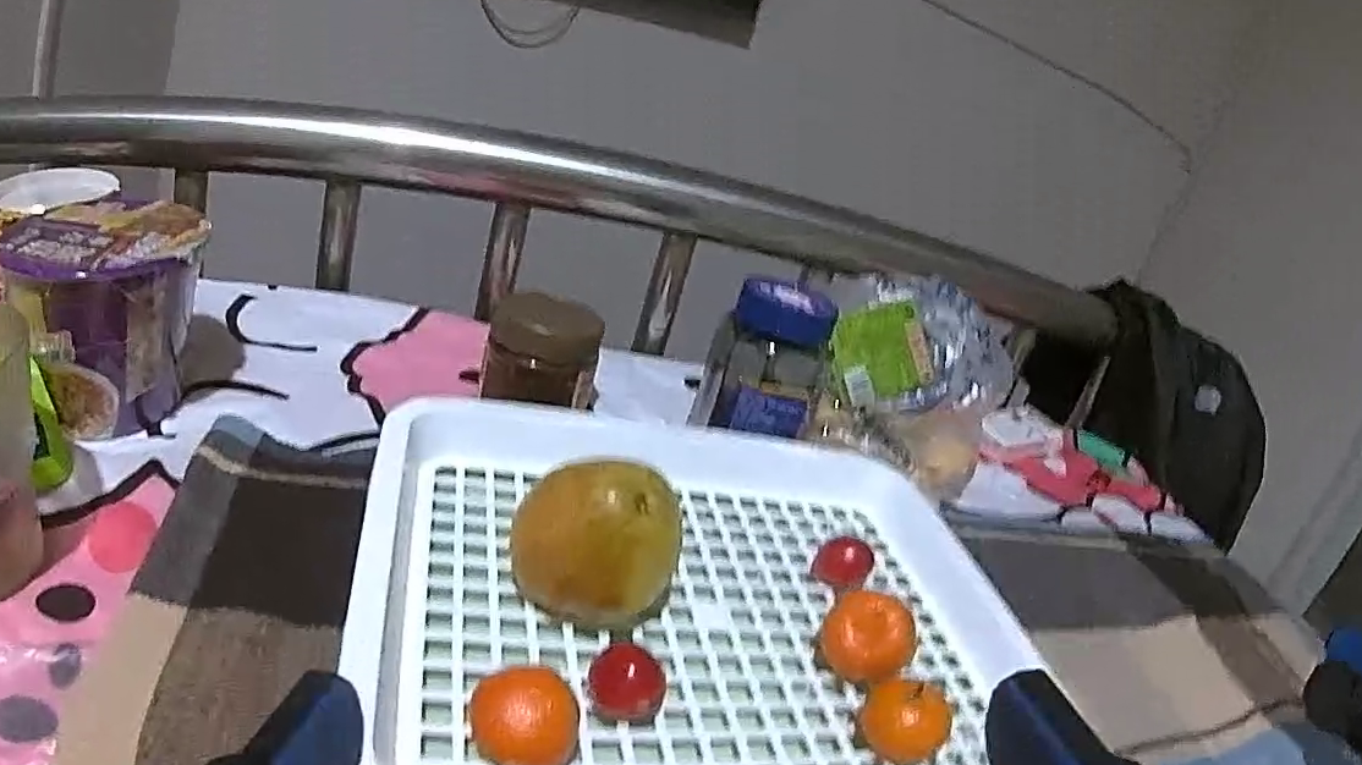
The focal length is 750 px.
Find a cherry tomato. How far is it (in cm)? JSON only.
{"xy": [625, 678], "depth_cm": 26.5}
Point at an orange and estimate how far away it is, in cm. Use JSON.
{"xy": [523, 717], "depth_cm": 22.6}
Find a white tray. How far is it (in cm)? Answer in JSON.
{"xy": [747, 757], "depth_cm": 27.5}
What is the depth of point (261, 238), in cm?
144.1
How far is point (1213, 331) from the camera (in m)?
1.700
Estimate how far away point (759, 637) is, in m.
0.342
